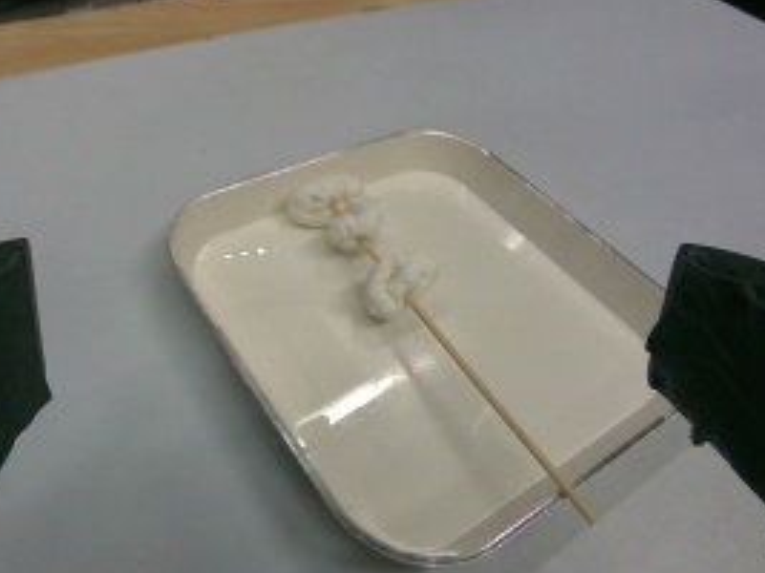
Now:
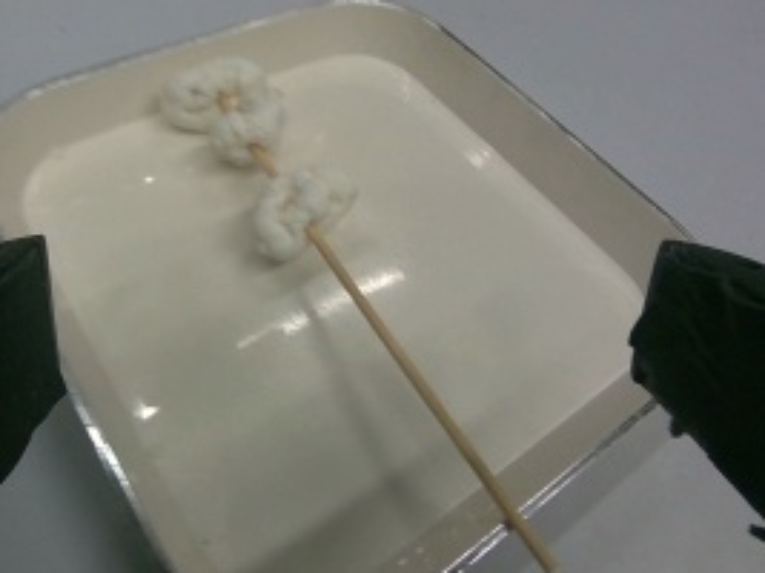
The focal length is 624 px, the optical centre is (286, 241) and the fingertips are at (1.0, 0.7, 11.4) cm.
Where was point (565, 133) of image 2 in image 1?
[587, 231]
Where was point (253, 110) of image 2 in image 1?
[361, 212]
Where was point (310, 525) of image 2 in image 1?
[420, 501]
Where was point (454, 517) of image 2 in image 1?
[519, 499]
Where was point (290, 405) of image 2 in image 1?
[400, 419]
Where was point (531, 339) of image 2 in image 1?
[571, 379]
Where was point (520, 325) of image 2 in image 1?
[562, 369]
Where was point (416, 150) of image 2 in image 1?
[476, 242]
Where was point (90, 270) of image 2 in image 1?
[247, 325]
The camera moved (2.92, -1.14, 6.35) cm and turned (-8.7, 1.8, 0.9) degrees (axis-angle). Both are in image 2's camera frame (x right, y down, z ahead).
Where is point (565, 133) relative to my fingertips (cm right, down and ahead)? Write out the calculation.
Same point in image 1: (587, 231)
Lens distortion: small
Without the rotation = (587, 231) rotated by (8.7, -1.8, -0.9) degrees = (566, 131)
Parallax in y = 131 - 133 = -2 px, too small to triangulate
Depth by eye ≈ 18.0 cm
Right of the camera = (x - centre x) · depth / focal length = (565 - 286) · 18.0 / 624 = 8.0 cm
Down from the camera = (y - centre y) · depth / focal length = (133 - 241) · 18.0 / 624 = -3.1 cm
Offset = (right, down, depth) - fingertips = (8.0, -3.1, 18.0) - (1.0, 0.7, 11.4) = (7.0, -3.8, 6.6) cm
Would closing now pinch that exact spot? no
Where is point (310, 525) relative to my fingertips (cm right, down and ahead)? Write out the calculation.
Same point in image 1: (420, 501)
Lens distortion: small
Without the rotation = (420, 501) rotated by (8.7, -1.8, -0.9) degrees = (397, 393)
Parallax in y = 393 - 525 = -132 px
Pixels from centre = 393 - 241 = 152 px
Depth = (focal length · move down - pixels from centre · move ahead) / parallax = (624 · (-1.14) - 152 · 6.35) / (-132) = (-711.36 - 965.2) / (-132) = -1676.56 / (-132) = 12.7 cm
Right of the camera = (x - centre x) · depth / focal length = (310 - 286) · 12.7 / 624 = 0.5 cm
Down from the camera = (y - centre y) · depth / focal length = (525 - 241) · 12.7 / 624 = 5.8 cm
Offset = (right, down, depth) - fingertips = (0.5, 5.8, 12.7) - (1.0, 0.7, 11.4) = (-0.5, 5.1, 1.3) cm
Would closing now pinch that exact spot? no
